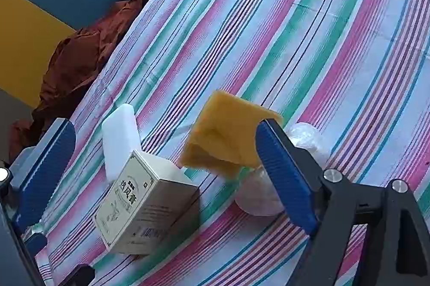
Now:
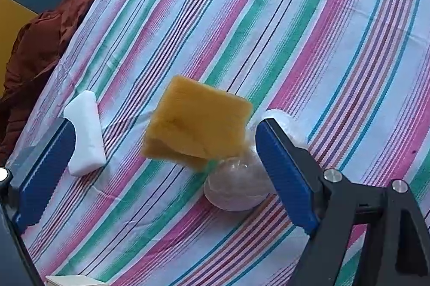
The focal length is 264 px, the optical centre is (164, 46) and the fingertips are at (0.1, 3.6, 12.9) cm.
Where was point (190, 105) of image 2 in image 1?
[227, 116]
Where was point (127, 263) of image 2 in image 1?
[153, 268]
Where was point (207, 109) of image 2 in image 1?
[242, 120]
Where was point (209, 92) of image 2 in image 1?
[244, 105]
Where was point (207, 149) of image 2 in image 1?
[241, 156]
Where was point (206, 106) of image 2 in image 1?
[242, 117]
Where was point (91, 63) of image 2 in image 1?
[130, 79]
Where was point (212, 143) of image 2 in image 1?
[246, 152]
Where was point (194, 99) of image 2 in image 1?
[231, 111]
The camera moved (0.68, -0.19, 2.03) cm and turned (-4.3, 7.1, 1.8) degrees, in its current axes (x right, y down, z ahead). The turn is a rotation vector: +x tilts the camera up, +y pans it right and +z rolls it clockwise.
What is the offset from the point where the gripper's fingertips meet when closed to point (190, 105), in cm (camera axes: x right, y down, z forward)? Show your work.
Same point in image 1: (227, 116)
Lens distortion: too large to triangulate
Estimated depth ~ 14.0 cm
Right of the camera = (x - centre x) * depth / focal length = (190 - 164) * 14.0 / 264 = 1.4 cm
Down from the camera = (y - centre y) * depth / focal length = (105 - 46) * 14.0 / 264 = 3.1 cm
Offset = (right, down, depth) - fingertips = (1.4, 3.1, 14.0) - (0.1, 3.6, 12.9) = (1.3, -0.5, 1.1) cm
Between the fingers? maybe
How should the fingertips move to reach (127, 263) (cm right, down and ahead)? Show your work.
Same point in image 1: (153, 268)
Lens distortion: large, but it has little effect on this depth
Corrected for the turn = (153, 268) rotated by (4.3, -7.1, -1.8) degrees = (128, 239)
Disparity in y = 239 - 263 = -24 px
Pixels from centre = 239 - 46 = 193 px
Depth = (focal length * move down - pixels from centre * move ahead) / disparity = (264 * (-0.19) - 193 * 2.03) / (-24) = (-50.16 - 391.79) / (-24) = -441.95 / (-24) = 18.4 cm
Right of the camera ~ -3.5 cm
Down from the camera ~ 20.5 cm
Offset = (right, down, depth) - fingertips = (-3.5, 20.5, 18.4) - (0.1, 3.6, 12.9) = (-3.6, 16.9, 5.5) cm
Between the fingers? no
